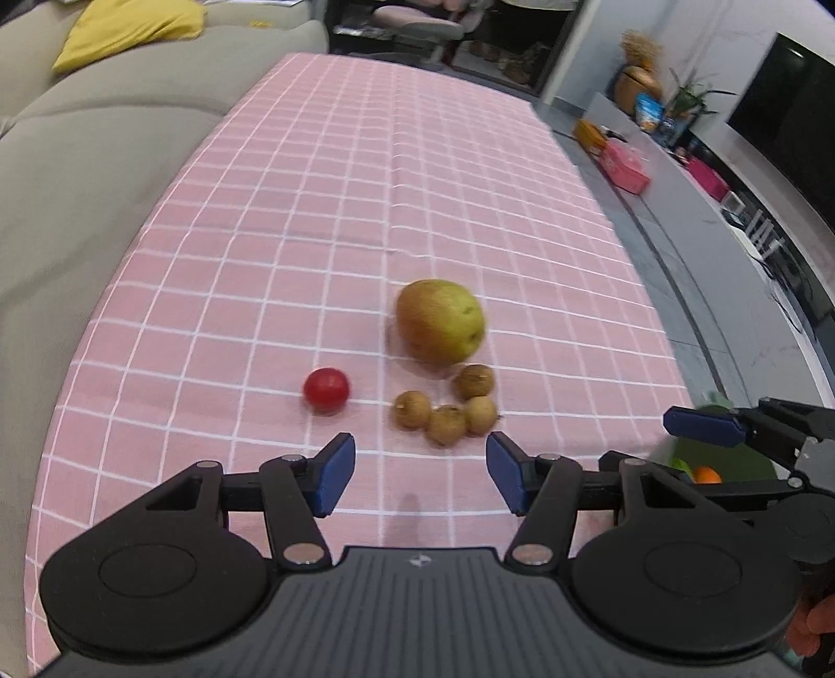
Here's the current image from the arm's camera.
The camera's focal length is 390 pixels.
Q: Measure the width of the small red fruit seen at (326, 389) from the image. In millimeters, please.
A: Somewhere near 31 millimeters.
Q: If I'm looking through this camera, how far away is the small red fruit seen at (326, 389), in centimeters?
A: It's roughly 24.1 centimeters from the lens.
